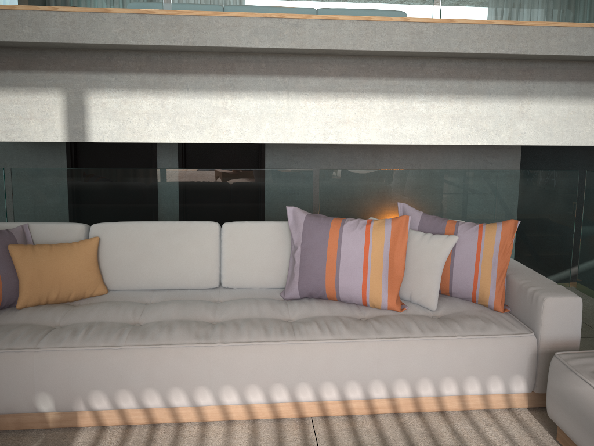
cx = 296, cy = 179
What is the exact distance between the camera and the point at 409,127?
135 inches

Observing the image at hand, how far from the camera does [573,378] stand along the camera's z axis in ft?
6.70

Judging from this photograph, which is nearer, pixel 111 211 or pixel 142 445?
pixel 142 445

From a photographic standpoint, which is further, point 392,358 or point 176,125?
point 176,125

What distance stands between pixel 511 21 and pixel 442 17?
1.36 feet

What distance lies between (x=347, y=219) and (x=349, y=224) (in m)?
0.05

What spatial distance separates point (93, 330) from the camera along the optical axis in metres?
2.32

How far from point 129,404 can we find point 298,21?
7.12 feet

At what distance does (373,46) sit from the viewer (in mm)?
3043

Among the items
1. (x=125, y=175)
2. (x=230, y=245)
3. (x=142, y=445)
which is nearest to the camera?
(x=142, y=445)

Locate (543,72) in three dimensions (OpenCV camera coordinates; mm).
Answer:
(1663, -722, 3462)

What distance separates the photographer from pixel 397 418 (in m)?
2.38

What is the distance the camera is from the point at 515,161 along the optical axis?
5.28 metres

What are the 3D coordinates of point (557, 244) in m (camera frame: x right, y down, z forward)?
(2.12, 0.53, 4.19)

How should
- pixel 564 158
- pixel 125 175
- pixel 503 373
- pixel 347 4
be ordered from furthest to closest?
pixel 564 158 → pixel 125 175 → pixel 347 4 → pixel 503 373

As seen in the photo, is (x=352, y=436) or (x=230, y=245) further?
(x=230, y=245)

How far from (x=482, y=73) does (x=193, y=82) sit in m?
1.91

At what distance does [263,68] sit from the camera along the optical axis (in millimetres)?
3285

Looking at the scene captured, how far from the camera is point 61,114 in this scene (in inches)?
126

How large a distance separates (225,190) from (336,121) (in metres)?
1.05

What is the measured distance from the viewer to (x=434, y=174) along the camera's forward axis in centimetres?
401

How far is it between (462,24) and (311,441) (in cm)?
242

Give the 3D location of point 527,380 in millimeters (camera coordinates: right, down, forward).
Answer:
(1075, 937, 2395)
